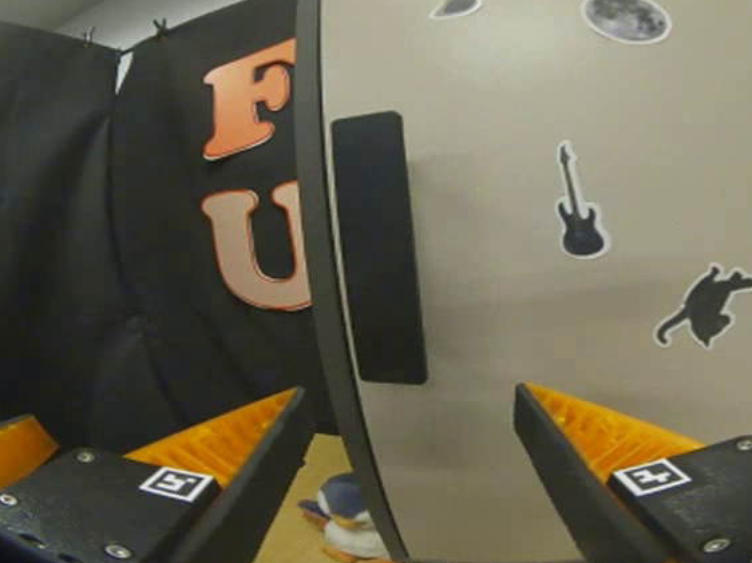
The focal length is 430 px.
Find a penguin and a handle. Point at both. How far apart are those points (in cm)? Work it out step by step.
Penguin: at (348, 527), depth ≈ 36.6 cm
Handle: at (378, 246), depth ≈ 17.9 cm
Difference across the image ≈ 37.6 cm
Depth difference = 36.6 − 17.9 = 18.7 cm
Total distance = √(difference across the image² + depth difference²) = √(37.6² + 18.7²) = 42.0 cm
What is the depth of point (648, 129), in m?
0.163
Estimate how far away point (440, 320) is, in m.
0.186
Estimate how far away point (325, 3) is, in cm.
20.0
